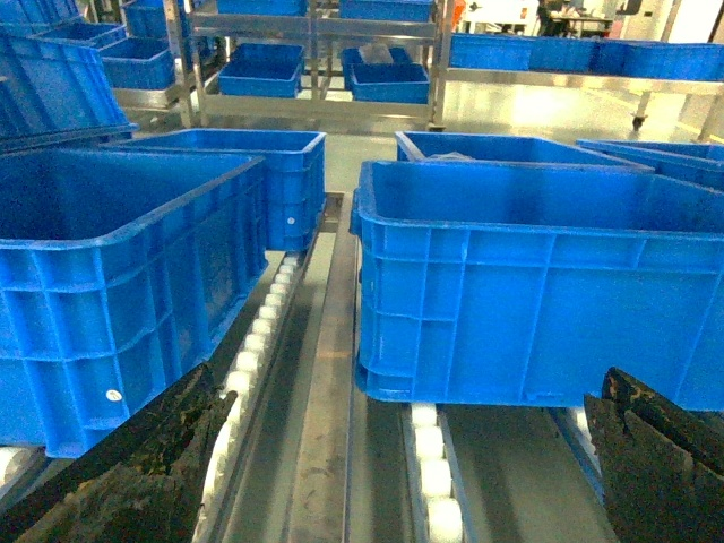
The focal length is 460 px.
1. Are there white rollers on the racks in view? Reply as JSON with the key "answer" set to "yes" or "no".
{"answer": "yes"}
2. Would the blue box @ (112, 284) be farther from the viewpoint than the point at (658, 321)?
no
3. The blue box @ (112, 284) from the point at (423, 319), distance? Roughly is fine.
~214 millimeters
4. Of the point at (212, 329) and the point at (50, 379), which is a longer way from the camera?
the point at (212, 329)
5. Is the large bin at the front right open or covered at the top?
Open at the top
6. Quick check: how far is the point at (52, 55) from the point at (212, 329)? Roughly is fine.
~714 millimeters
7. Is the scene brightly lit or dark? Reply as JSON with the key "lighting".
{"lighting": "brightly lit"}
